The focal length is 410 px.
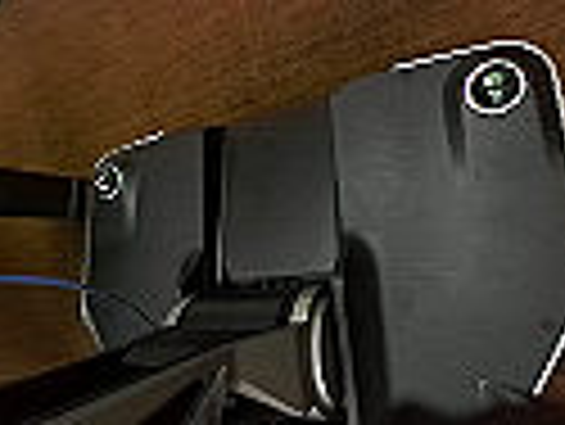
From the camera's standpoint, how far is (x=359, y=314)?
0.422 m

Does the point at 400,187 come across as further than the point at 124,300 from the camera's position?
No

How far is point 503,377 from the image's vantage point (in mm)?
367

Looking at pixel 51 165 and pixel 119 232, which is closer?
pixel 119 232

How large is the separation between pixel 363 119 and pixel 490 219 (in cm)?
17.3

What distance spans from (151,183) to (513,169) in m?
0.473

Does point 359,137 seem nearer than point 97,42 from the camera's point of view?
Yes

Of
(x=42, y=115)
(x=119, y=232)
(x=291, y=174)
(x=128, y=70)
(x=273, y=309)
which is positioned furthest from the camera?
(x=42, y=115)

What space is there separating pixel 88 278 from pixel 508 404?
643 millimetres

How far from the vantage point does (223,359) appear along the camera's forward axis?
11.24 inches

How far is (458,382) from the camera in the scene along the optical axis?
382 mm

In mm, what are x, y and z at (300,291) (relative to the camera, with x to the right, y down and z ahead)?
(18, 77, 398)

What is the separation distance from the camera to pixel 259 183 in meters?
0.568

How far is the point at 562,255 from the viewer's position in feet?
1.198

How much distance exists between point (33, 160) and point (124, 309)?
0.543 metres

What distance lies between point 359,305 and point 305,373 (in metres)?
0.100

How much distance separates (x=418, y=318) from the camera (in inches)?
15.88

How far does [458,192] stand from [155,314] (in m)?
0.416

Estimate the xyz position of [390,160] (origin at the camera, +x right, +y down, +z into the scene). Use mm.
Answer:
(119, -57, 443)

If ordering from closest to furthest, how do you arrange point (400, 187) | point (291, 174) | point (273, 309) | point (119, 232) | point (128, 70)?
point (273, 309) < point (400, 187) < point (291, 174) < point (119, 232) < point (128, 70)

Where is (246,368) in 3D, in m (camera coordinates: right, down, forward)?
(-0.027, 0.116, 0.304)

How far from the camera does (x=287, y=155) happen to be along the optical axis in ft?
1.836

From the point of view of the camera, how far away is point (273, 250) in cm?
53.2
